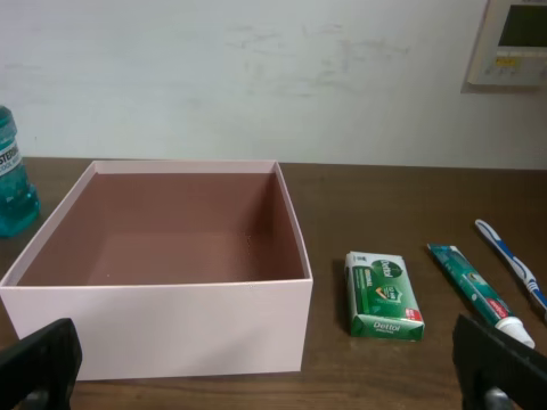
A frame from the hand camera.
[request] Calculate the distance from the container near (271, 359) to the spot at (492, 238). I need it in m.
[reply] 0.320 meters
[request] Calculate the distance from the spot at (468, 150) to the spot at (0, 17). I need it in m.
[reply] 0.749 meters
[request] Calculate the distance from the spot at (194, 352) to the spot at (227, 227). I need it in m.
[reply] 0.192 meters
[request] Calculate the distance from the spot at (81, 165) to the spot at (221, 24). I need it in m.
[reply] 0.311 meters
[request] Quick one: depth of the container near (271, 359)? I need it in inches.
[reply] 10.5 inches
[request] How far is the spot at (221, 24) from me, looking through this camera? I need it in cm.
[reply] 51.9 centimeters
